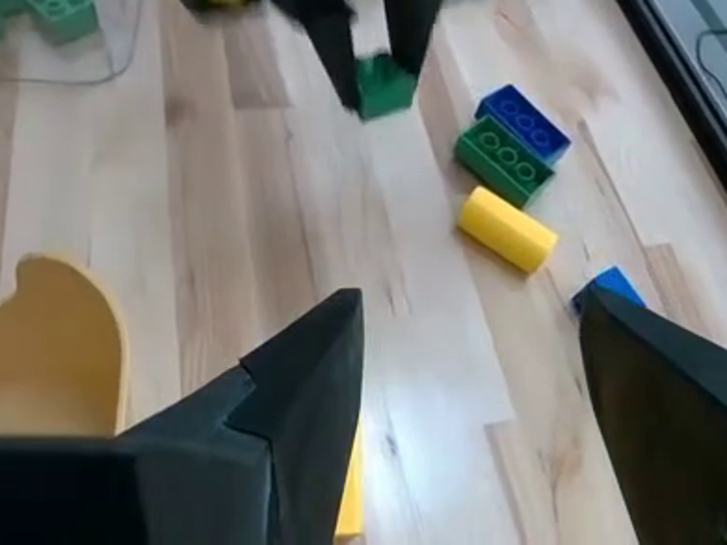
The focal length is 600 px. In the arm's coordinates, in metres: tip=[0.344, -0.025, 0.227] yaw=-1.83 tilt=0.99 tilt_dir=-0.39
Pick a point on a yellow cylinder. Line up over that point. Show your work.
Yellow cylinder: at (501, 225)
Going straight down, the gripper lands at: (339, 518)
Error right in the image: about 0.085 m
Error up in the image: about 0.163 m
Image right, in the arm's axes = (cos(yaw), sin(yaw)) = (cos(-1.83), sin(-1.83)) = (-0.256, -0.967)
Image up, in the arm's axes = (-sin(yaw), cos(yaw)) = (0.967, -0.256)
Move = error right * image right + error up * image up = 0.085 * (-0.256, -0.967) + 0.163 * (0.967, -0.256) = (0.136, -0.124) m
Target = tip + move = (0.344, -0.025) + (0.136, -0.124) = (0.480, -0.149) m
Distance to move = sqrt(0.136^2 + (-0.124)^2) = 0.184 m
Lined up before moving (within 0.02 m)? 0.184 >= 0.02, so no
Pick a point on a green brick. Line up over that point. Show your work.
Green brick: at (491, 153)
Going straight down, the gripper lands at: (339, 518)
Error right in the image: about 0.085 m
Error up in the image: about 0.226 m
Image right, in the arm's axes = (cos(yaw), sin(yaw)) = (cos(-1.83), sin(-1.83)) = (-0.256, -0.967)
Image up, in the arm's axes = (-sin(yaw), cos(yaw)) = (0.967, -0.256)
Move = error right * image right + error up * image up = 0.085 * (-0.256, -0.967) + 0.226 * (0.967, -0.256) = (0.197, -0.140) m
Target = tip + move = (0.344, -0.025) + (0.197, -0.140) = (0.541, -0.165) m
Distance to move = sqrt(0.197^2 + (-0.140)^2) = 0.242 m
Lined up before moving (within 0.02 m)? 0.242 >= 0.02, so no
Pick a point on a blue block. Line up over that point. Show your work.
Blue block: at (508, 106)
Going straight down, the gripper lands at: (339, 518)
Error right in the image: about 0.099 m
Error up in the image: about 0.269 m
Image right, in the arm's axes = (cos(yaw), sin(yaw)) = (cos(-1.83), sin(-1.83)) = (-0.256, -0.967)
Image up, in the arm's axes = (-sin(yaw), cos(yaw)) = (0.967, -0.256)
Move = error right * image right + error up * image up = 0.099 * (-0.256, -0.967) + 0.269 * (0.967, -0.256) = (0.235, -0.165) m
Target = tip + move = (0.344, -0.025) + (0.235, -0.165) = (0.579, -0.190) m
Distance to move = sqrt(0.235^2 + (-0.165)^2) = 0.287 m
Lined up before moving (within 0.02 m)? 0.287 >= 0.02, so no
